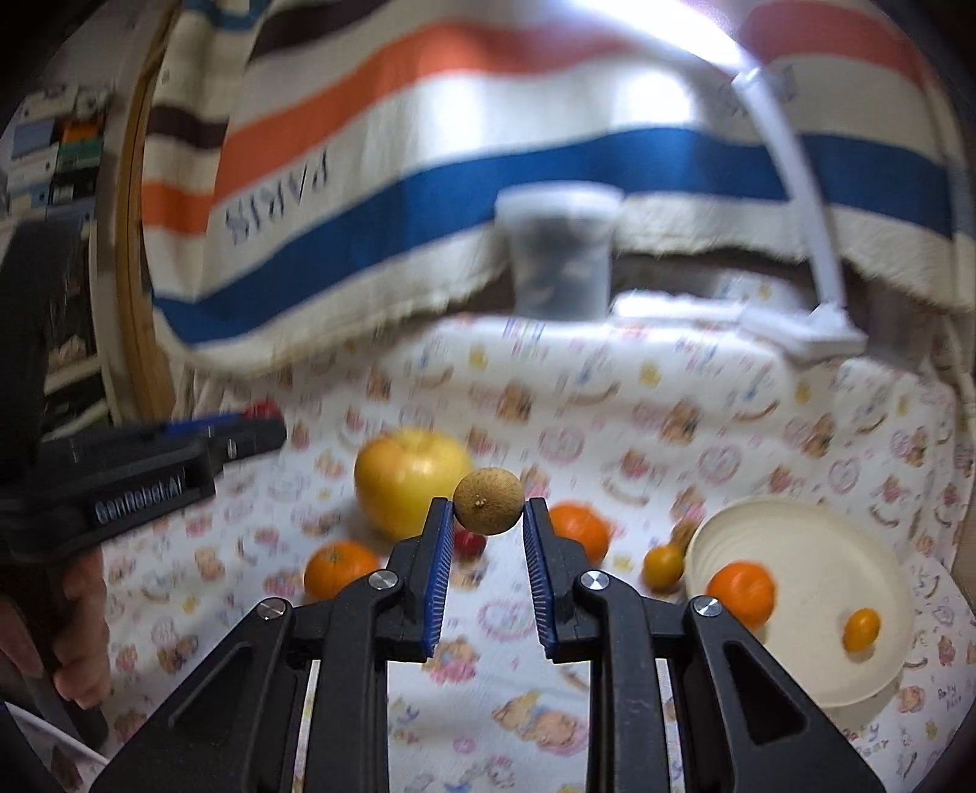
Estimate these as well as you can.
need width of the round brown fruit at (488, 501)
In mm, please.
about 23 millimeters

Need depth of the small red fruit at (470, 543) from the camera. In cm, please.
about 24.4 centimeters

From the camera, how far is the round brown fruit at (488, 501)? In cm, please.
about 11.9 centimeters

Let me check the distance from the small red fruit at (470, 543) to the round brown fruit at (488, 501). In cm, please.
about 14.0 centimeters

